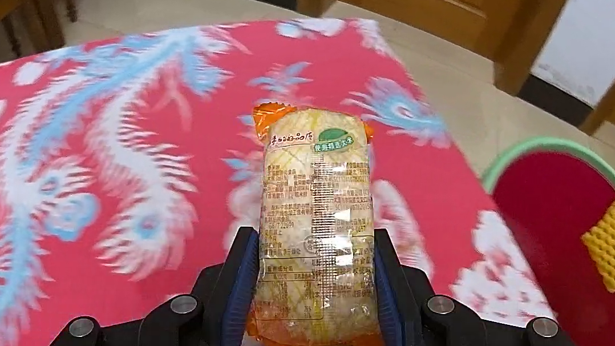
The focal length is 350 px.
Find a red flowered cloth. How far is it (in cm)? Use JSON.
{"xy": [46, 189], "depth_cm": 18.5}
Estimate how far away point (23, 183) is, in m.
0.18
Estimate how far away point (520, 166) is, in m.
0.32
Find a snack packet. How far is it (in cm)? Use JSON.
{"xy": [316, 308], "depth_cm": 10.1}
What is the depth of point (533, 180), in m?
0.34
